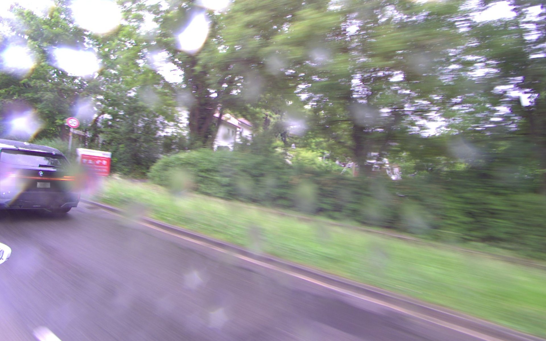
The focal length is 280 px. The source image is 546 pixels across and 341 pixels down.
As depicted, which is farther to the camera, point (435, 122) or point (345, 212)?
point (345, 212)

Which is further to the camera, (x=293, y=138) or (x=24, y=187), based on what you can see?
(x=293, y=138)

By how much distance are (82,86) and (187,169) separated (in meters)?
13.0

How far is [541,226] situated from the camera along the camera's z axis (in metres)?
6.83

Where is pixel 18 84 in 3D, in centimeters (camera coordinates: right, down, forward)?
(-1633, -576, 1788)

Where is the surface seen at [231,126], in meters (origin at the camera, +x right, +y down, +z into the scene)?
(-5.52, -6.33, 36.03)

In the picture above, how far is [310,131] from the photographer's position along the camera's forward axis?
12741mm

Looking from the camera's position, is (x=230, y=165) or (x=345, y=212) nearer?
(x=345, y=212)

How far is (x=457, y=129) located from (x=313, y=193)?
15.1ft

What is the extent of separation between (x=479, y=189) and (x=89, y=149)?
18750 millimetres

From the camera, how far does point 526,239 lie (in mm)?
6892

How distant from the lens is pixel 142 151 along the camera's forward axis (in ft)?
63.7

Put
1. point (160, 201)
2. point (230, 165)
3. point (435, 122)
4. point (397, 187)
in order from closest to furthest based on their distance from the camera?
point (435, 122) → point (160, 201) → point (397, 187) → point (230, 165)

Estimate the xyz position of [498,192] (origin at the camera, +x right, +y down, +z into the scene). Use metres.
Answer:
(5.88, 0.37, 7.34)

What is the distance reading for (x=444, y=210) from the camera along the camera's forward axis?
302 inches

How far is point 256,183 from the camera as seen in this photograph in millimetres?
10292

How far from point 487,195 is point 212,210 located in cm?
720

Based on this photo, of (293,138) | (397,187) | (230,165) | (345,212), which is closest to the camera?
(397,187)

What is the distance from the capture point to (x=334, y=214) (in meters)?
9.13

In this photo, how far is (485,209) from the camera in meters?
7.34

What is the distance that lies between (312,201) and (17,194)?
24.6 feet

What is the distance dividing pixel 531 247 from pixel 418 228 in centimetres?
249

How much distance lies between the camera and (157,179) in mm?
13034
